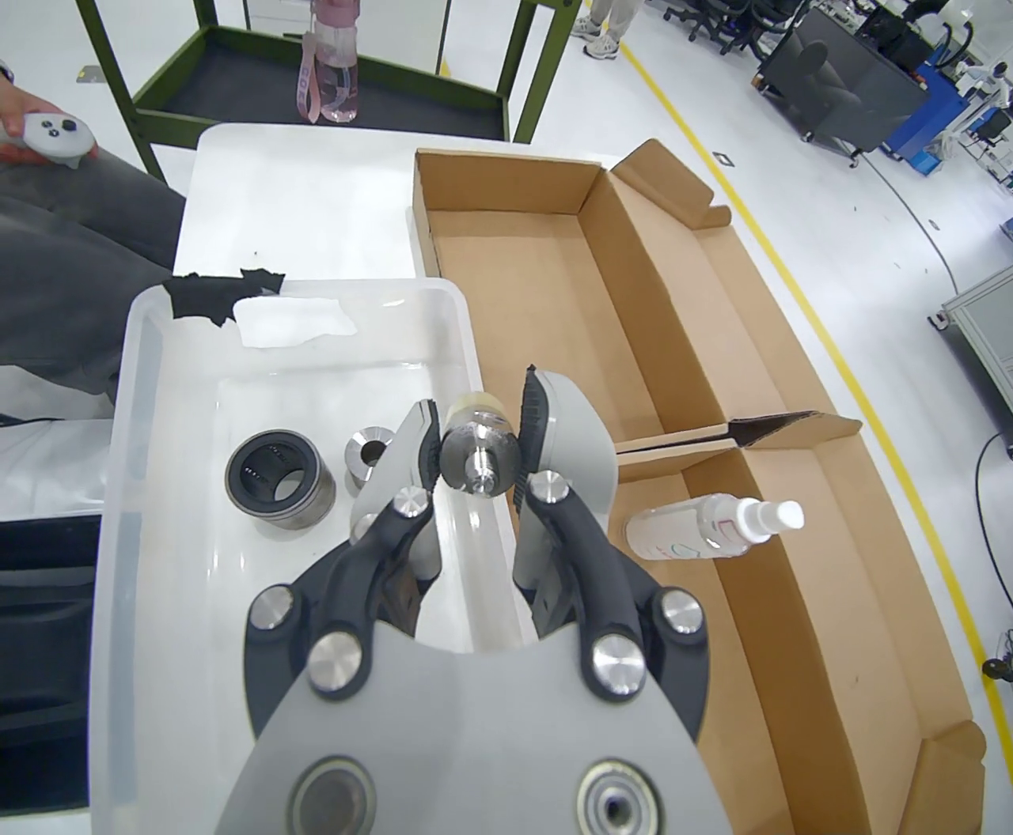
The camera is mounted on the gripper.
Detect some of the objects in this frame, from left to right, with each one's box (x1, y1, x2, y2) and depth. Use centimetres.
- green metal cart: [77, 0, 580, 179], 70.3 cm
- clear plastic bin: [89, 279, 533, 835], 24.1 cm
- pink water bottle: [297, 0, 359, 123], 68.9 cm
- brown cardboard box: [415, 141, 984, 835], 23.3 cm
- white spray bottle: [625, 493, 804, 560], 22.9 cm
- black office chair: [722, 0, 811, 62], 275.5 cm

